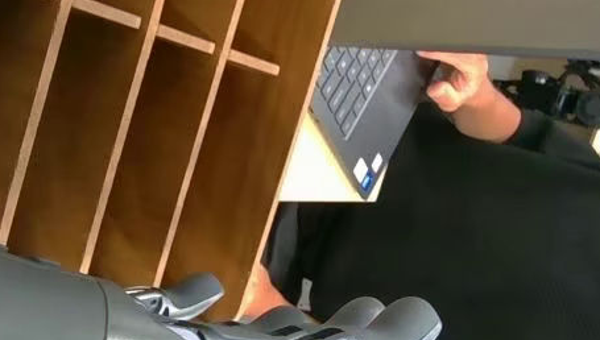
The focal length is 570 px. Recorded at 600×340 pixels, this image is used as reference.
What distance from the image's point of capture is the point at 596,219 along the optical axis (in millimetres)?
651

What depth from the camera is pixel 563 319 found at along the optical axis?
0.607 m

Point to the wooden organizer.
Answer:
(120, 46)

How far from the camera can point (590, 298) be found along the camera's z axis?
1.999 feet

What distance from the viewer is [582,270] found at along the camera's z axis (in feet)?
2.044

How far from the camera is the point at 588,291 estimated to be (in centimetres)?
61.2
